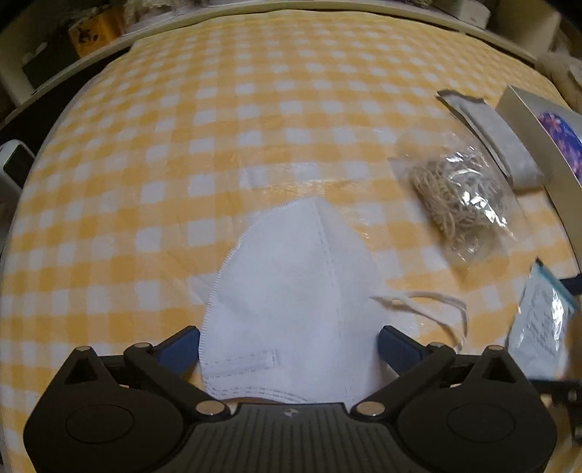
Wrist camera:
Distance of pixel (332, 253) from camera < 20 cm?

Yes

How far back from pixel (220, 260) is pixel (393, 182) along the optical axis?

3.1 cm

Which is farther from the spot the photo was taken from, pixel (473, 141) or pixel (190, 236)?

Pixel (473, 141)

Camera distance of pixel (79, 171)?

18.2 cm

